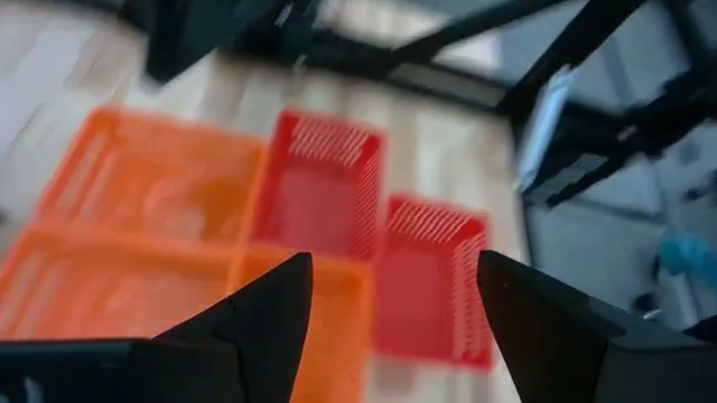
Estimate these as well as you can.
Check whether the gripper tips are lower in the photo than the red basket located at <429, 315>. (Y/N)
N
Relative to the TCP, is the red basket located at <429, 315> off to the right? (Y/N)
Y
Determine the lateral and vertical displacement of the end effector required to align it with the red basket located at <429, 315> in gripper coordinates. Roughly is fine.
right by 0.06 meters, down by 0.18 meters
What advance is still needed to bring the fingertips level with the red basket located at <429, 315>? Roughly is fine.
0.22 meters
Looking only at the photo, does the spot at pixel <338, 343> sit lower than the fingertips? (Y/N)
Y
